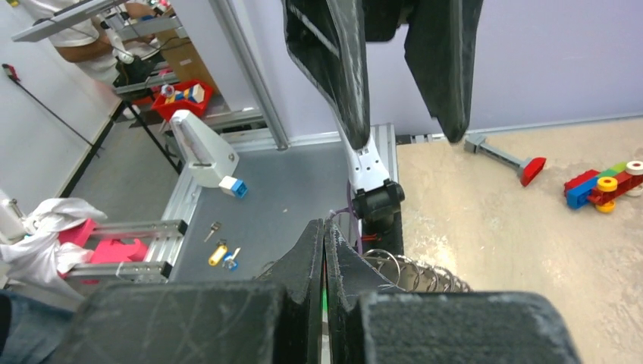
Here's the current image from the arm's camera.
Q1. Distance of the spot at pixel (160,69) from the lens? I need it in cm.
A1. About 139.1 centimetres

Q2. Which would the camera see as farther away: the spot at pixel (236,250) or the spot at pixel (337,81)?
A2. The spot at pixel (236,250)

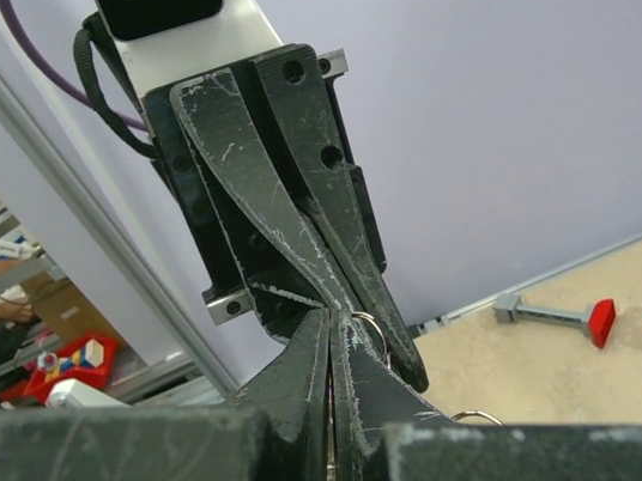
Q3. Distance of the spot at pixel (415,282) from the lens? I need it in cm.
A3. About 86.3 centimetres

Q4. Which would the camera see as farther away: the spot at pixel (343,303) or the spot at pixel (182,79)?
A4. The spot at pixel (182,79)

